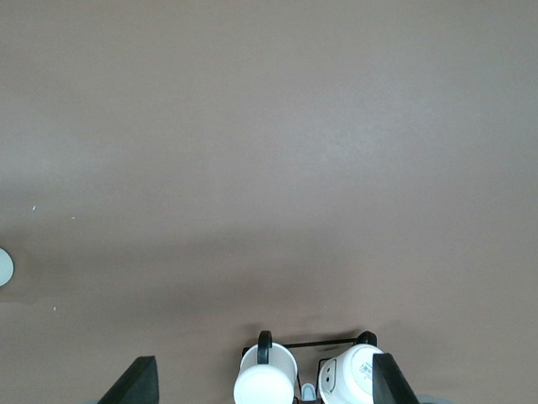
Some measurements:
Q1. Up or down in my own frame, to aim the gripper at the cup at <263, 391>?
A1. down

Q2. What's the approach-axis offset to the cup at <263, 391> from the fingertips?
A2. 0.341 metres

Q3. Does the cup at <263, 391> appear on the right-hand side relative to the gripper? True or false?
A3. false

